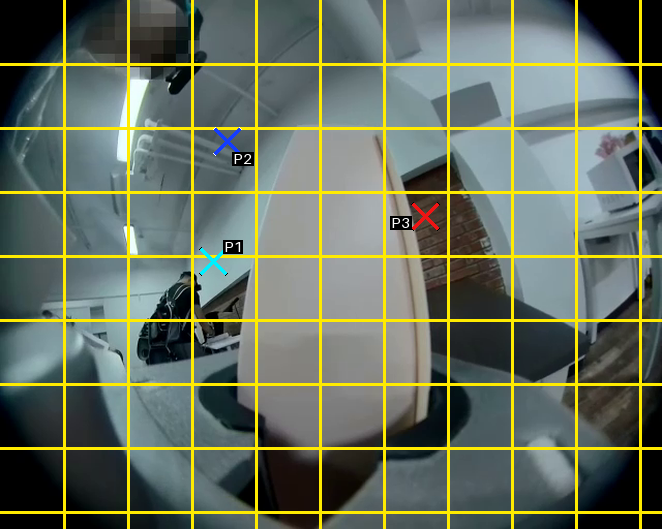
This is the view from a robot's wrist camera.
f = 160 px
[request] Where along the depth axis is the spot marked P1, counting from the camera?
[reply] 2.28 m
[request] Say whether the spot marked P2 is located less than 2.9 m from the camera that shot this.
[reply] yep
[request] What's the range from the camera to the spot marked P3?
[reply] 0.84 m
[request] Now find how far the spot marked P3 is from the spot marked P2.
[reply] 2.47 m
